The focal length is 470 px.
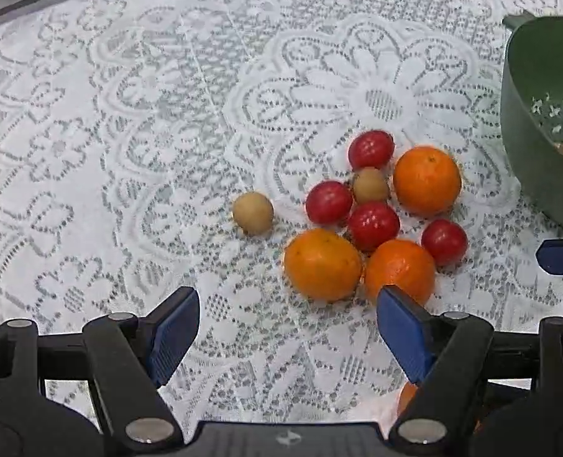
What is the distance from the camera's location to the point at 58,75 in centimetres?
40.0

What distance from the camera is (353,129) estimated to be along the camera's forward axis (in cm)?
34.9

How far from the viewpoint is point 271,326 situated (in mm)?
274

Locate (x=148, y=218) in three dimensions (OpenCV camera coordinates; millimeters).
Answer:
(-93, -6, 315)

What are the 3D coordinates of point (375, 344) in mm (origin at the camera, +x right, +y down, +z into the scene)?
(55, 69, 265)

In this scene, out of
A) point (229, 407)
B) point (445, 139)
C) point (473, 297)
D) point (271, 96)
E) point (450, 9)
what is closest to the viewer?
point (229, 407)

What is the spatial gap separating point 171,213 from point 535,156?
246 millimetres

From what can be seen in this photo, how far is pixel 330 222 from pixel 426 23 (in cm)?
26.4

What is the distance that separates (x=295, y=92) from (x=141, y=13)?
0.698 feet

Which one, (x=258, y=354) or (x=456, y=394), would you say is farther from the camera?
(x=258, y=354)

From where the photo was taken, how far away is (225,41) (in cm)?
41.0

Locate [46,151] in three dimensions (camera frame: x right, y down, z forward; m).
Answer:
(-0.197, -0.061, 0.349)

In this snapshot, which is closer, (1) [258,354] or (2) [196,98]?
(1) [258,354]

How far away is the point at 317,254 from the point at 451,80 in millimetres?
229

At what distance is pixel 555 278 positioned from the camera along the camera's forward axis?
0.279 m

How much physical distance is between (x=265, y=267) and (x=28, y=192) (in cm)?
20.0

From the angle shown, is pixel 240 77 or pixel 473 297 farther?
pixel 240 77

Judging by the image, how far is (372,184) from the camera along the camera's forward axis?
296 mm

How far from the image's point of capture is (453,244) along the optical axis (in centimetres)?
26.9

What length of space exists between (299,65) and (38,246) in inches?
10.36

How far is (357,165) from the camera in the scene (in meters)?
0.314

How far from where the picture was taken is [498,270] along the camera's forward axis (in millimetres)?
284

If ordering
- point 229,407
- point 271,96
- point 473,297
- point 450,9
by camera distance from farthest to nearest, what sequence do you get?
point 450,9 > point 271,96 > point 473,297 > point 229,407
